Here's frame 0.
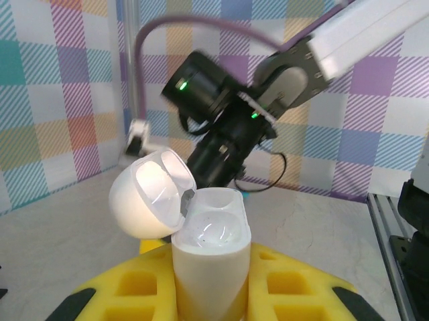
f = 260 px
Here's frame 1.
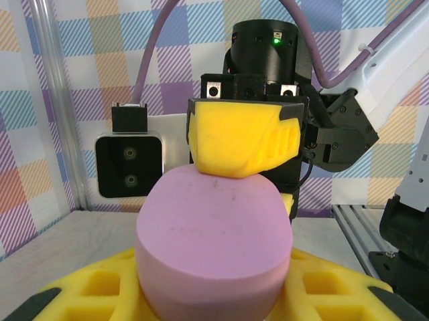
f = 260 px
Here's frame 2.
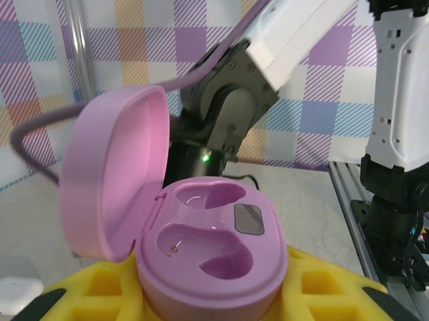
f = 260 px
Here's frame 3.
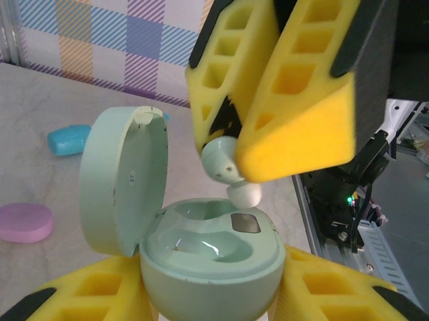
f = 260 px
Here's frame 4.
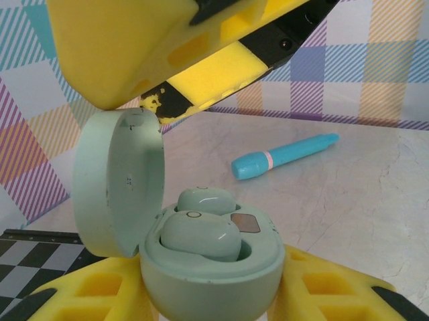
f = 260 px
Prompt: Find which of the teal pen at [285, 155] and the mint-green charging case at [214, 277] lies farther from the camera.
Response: teal pen

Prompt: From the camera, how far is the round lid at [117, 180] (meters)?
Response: 0.057

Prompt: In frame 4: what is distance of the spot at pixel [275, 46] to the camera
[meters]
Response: 0.124

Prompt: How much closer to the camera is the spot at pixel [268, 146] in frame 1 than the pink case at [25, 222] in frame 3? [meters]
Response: 0.185

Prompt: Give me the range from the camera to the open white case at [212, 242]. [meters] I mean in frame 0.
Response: 0.063

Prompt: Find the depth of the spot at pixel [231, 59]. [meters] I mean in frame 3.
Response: 0.090

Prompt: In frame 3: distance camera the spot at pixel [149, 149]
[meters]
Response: 0.086

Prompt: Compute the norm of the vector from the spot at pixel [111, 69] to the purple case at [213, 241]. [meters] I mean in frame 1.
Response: 0.750

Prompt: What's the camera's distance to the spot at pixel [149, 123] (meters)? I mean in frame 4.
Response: 0.079

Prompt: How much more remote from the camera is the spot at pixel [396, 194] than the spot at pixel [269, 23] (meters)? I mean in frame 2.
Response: 0.154

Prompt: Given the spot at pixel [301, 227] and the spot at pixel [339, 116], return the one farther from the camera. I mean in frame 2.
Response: spot at pixel [339, 116]

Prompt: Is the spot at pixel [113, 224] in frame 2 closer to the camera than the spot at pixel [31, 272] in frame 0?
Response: Yes.

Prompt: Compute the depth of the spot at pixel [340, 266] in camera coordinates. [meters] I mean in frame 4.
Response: 0.069

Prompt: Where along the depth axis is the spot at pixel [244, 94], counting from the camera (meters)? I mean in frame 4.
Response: 0.825

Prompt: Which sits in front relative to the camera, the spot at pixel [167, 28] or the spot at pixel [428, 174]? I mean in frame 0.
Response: spot at pixel [428, 174]

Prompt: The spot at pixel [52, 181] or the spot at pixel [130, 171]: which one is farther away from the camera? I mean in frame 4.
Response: spot at pixel [52, 181]

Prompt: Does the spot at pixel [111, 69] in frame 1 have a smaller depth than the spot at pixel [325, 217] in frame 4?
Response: No.

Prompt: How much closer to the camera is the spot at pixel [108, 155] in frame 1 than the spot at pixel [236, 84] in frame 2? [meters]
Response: 0.045

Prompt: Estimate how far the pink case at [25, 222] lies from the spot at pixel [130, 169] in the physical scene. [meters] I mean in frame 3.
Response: 0.283

